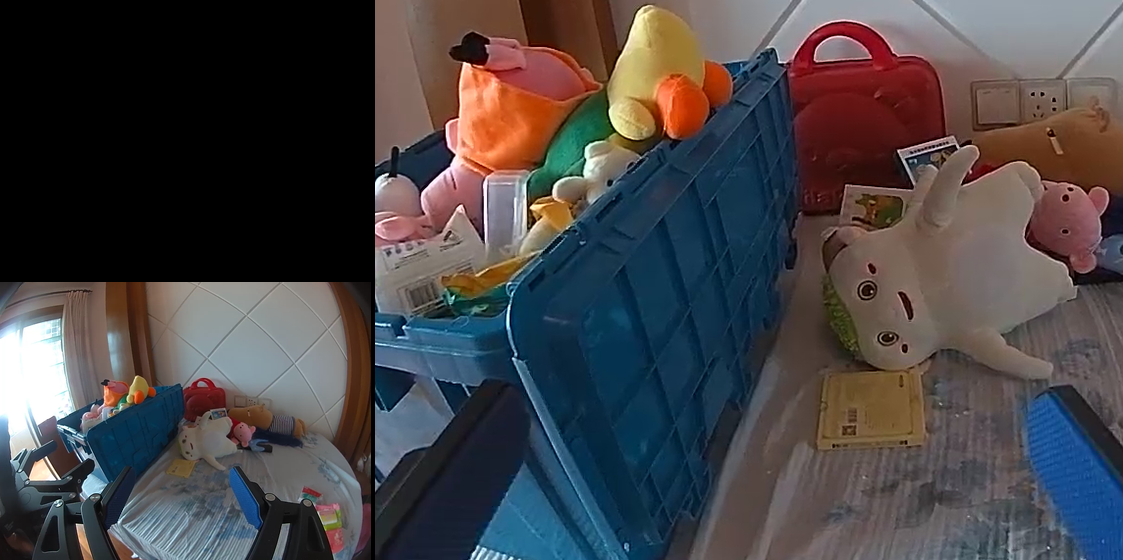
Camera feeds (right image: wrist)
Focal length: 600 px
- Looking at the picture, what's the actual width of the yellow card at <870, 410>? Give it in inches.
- The yellow card at <870, 410> measures 4.1 in across.
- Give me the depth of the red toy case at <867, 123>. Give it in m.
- Relative to the camera, the red toy case at <867, 123> sits at a depth of 0.884 m.
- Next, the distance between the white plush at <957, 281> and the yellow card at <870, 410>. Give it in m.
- The real-world distance between the white plush at <957, 281> and the yellow card at <870, 410> is approximately 0.153 m.
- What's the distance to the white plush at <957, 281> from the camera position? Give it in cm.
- From the lens, the white plush at <957, 281> is about 56.6 cm away.
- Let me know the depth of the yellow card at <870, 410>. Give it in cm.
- Seen from the camera, the yellow card at <870, 410> lies at a depth of 56.4 cm.
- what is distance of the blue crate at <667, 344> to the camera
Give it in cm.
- The blue crate at <667, 344> sits 37.1 cm from the camera.
